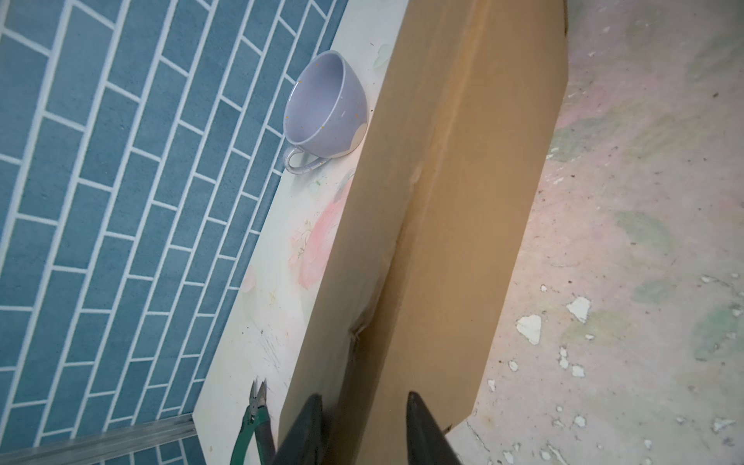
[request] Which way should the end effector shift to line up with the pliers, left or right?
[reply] left
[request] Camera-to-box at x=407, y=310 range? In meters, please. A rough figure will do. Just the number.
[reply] 0.10
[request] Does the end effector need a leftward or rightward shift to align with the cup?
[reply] left
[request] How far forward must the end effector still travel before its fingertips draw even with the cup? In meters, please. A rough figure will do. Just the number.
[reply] 0.28
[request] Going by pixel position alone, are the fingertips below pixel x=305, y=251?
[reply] yes
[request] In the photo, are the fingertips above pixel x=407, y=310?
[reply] no
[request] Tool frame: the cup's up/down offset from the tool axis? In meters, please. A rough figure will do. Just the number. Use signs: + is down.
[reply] -0.09
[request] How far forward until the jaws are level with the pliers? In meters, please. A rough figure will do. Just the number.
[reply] 0.18
